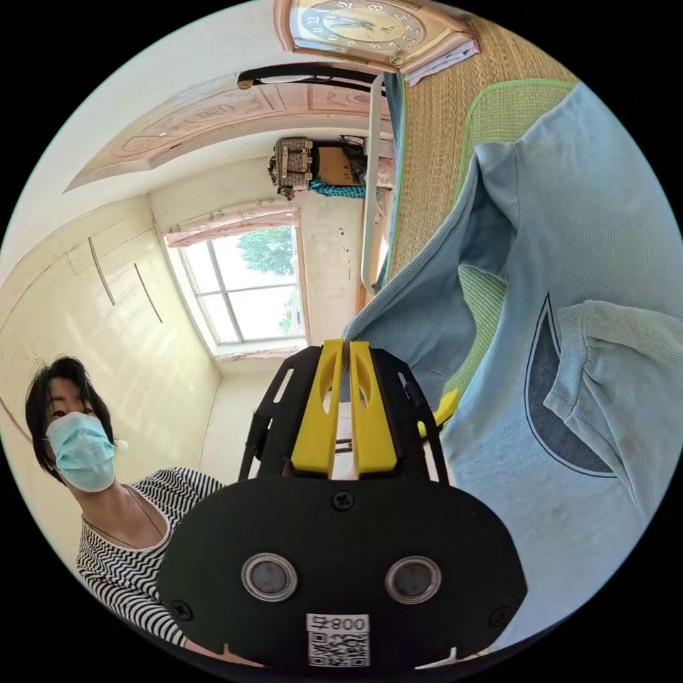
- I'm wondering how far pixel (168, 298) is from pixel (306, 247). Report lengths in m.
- about 2.40 meters
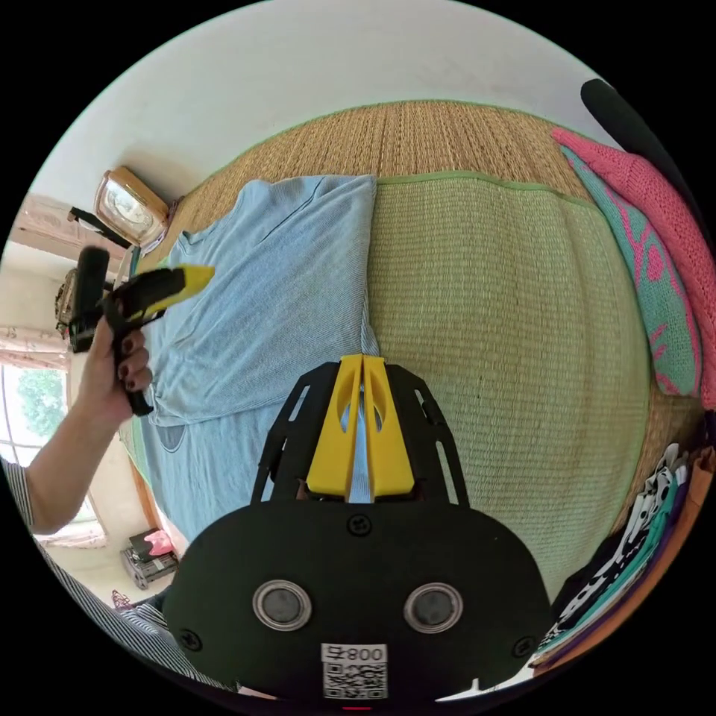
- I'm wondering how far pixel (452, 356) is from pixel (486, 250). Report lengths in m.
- about 0.11 meters
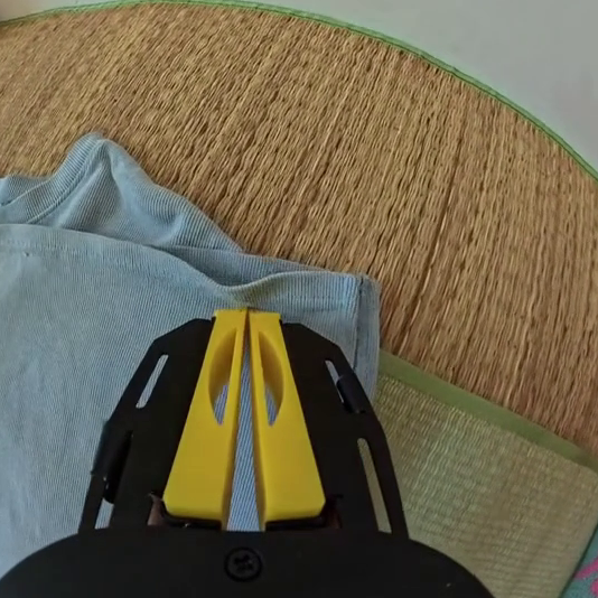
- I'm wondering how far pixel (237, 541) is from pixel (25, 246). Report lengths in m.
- about 0.26 meters
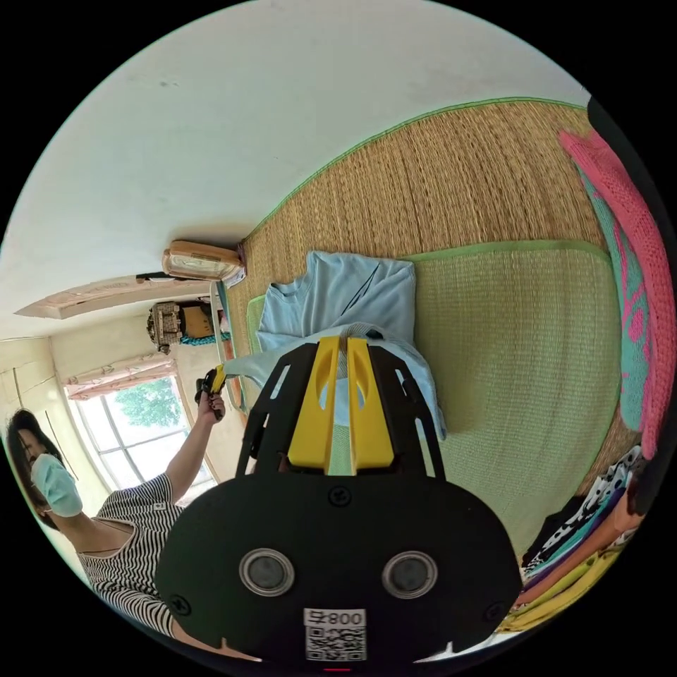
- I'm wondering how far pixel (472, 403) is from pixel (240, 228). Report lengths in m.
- about 0.90 meters
